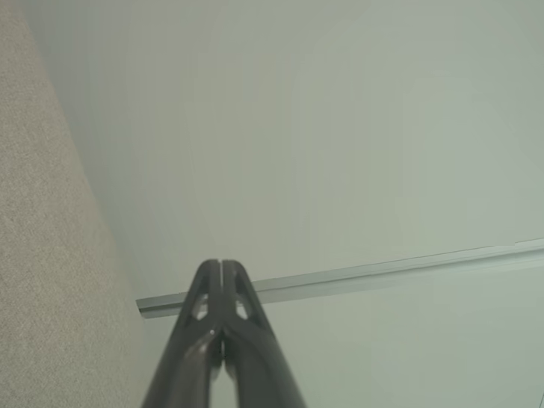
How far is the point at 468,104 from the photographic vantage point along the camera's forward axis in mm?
661

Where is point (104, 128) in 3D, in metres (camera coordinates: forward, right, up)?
(0.639, -0.299, 0.136)

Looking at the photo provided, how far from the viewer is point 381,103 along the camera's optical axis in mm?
660

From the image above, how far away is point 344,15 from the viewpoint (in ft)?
1.956

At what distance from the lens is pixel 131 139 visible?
65.1cm

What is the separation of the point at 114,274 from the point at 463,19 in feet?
2.048

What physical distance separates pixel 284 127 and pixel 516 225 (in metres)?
0.493

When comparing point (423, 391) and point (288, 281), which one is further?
point (423, 391)

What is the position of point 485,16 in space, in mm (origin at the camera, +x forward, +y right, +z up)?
(605, 323, 286)

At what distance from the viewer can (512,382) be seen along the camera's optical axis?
93.3 cm

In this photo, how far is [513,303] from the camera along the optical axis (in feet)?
2.765

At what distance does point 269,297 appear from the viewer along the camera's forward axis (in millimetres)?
815

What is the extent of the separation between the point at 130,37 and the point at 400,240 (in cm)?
62.4

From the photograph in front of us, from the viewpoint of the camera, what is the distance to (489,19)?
1.995 feet

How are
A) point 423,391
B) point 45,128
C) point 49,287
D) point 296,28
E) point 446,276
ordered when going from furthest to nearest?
point 423,391, point 446,276, point 296,28, point 45,128, point 49,287

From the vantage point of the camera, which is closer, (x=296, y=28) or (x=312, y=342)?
(x=296, y=28)

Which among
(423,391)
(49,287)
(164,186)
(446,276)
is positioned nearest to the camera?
(49,287)

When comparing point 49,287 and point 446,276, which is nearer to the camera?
point 49,287

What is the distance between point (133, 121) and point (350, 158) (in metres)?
0.395

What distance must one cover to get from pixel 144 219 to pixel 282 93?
1.180ft

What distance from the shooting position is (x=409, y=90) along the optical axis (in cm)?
65.1

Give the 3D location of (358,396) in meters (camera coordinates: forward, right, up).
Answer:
(0.950, 0.218, -0.491)

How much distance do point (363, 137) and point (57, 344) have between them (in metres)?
0.582
